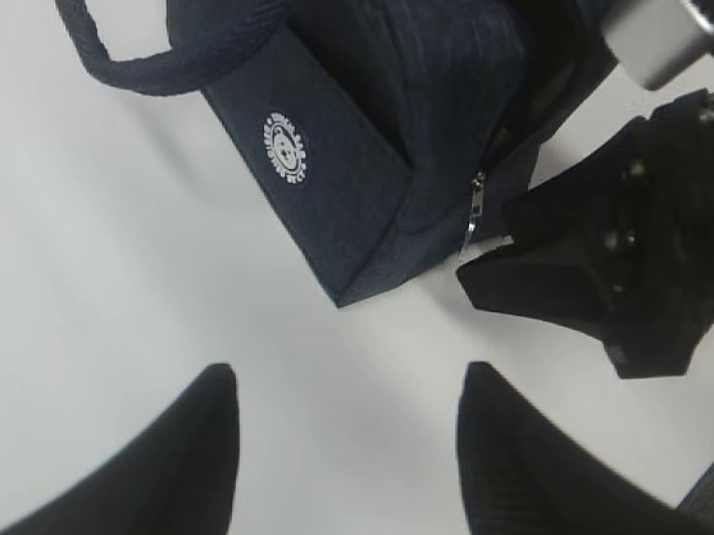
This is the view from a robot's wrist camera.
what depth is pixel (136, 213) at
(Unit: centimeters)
33.7 centimeters.
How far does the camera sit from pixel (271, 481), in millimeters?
296 millimeters.
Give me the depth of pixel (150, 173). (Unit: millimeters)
347 millimeters.
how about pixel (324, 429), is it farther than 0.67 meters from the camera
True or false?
False.
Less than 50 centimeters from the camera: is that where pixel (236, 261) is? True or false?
True.
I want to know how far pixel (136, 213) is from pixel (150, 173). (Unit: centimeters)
2.5 centimeters.
